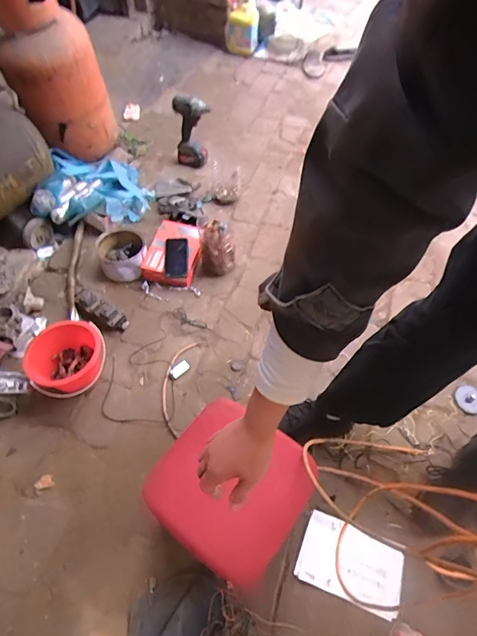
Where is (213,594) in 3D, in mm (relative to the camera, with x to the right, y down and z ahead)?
(-48, 533, 765)

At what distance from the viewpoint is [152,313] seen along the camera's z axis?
1.144 metres

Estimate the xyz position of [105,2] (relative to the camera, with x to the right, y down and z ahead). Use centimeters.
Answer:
(-66.5, -157.7, 203.8)

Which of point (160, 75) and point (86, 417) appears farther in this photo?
point (160, 75)

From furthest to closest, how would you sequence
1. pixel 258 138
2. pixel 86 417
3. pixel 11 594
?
pixel 258 138 → pixel 86 417 → pixel 11 594

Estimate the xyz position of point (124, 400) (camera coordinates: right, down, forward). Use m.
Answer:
(-0.285, 0.207, 1.006)

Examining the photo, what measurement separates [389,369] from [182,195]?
94.2 centimetres

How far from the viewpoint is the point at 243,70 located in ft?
6.916

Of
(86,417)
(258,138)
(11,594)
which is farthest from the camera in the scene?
(258,138)

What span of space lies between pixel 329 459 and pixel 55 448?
640 mm

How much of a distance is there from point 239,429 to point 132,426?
56.8 cm

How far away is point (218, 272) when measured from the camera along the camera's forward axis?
1.239 meters

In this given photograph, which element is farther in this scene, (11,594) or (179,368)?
(179,368)

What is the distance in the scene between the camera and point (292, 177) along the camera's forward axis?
1.568 meters

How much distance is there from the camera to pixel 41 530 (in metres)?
0.841

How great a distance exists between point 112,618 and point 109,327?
2.148 feet

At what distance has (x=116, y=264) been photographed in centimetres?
116.1

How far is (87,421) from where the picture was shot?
0.968 metres

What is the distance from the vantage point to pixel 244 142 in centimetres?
167.6

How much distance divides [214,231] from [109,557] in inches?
33.47

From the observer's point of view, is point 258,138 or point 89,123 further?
point 258,138

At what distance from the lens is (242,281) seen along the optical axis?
4.104 feet

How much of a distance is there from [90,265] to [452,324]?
1005 mm
